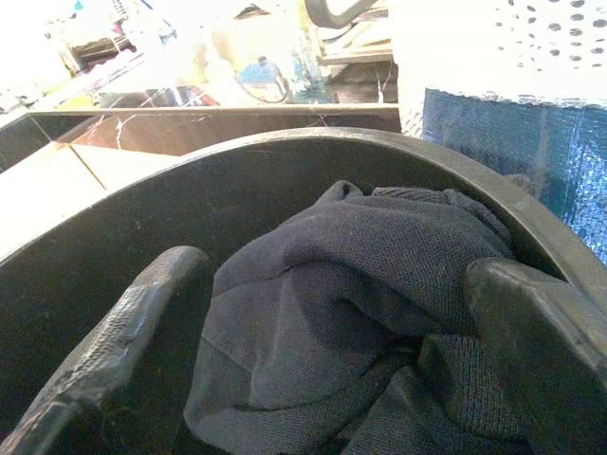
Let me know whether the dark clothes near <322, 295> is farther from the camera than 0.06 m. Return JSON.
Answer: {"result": true}
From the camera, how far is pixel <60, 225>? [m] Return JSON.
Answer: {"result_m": 0.243}
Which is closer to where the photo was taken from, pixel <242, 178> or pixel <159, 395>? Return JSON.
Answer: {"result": "pixel <159, 395>"}
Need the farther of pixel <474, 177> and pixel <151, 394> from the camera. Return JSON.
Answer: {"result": "pixel <474, 177>"}
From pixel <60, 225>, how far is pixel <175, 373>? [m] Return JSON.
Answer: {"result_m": 0.214}
